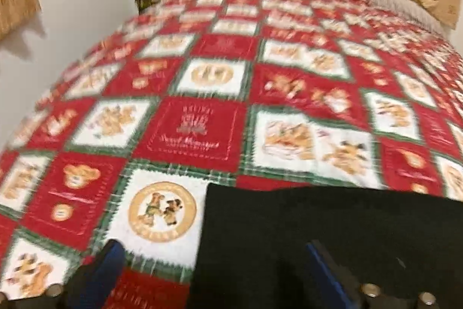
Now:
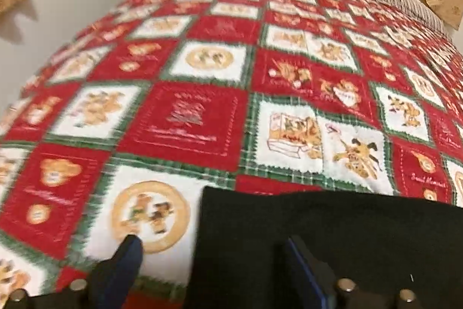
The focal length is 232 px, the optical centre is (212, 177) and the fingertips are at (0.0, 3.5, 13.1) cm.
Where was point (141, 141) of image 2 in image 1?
[153, 149]
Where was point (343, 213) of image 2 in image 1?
[335, 209]
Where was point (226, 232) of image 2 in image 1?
[227, 223]
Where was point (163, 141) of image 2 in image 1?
[172, 149]
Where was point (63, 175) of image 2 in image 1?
[84, 178]
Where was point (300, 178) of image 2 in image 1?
[292, 176]
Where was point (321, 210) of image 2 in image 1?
[313, 206]
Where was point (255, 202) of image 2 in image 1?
[252, 197]
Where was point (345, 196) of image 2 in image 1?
[333, 191]
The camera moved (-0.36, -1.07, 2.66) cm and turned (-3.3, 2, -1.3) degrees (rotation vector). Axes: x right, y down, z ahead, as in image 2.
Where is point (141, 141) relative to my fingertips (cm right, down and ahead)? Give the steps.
Same point in image 1: (153, 149)
Lens distortion: small
With the camera's turn undone = (153, 149) rotated by (3.3, -2, 1.3) degrees = (145, 134)
Parallax in y = 134 - 141 = -7 px, too small to triangulate
Depth ≈ 17.9 cm
Right of the camera ≈ -5.7 cm
Down from the camera ≈ -2.9 cm
Offset = (right, down, depth) - fingertips = (-5.7, -2.9, 17.9) - (0.0, 3.5, 13.1) = (-5.7, -6.4, 4.8) cm
Between the fingers? no
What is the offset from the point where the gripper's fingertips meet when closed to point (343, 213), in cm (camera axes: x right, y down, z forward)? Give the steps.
Same point in image 1: (335, 209)
Lens distortion: too large to triangulate
Depth ≈ 13.7 cm
Right of the camera ≈ 8.9 cm
Down from the camera ≈ 2.4 cm
Offset = (right, down, depth) - fingertips = (8.9, 2.4, 13.7) - (0.0, 3.5, 13.1) = (8.9, -1.1, 0.6) cm
Between the fingers? no
